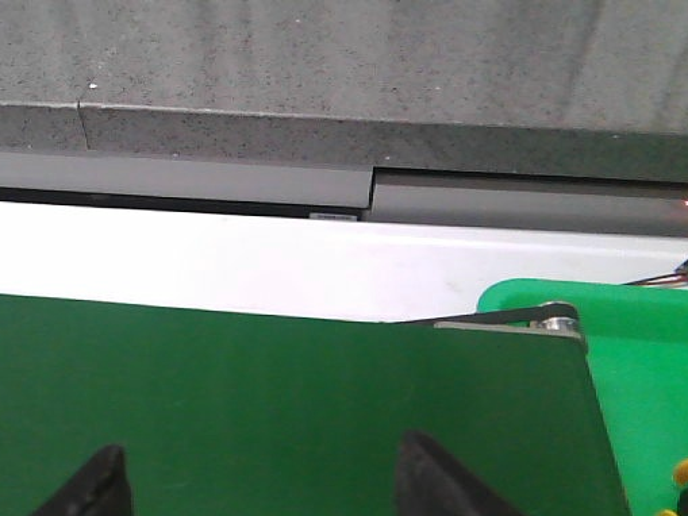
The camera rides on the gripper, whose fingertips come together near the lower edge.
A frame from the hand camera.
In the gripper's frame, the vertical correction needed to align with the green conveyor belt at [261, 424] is 9 cm down.
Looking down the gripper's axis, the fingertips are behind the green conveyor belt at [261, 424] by 18 cm.
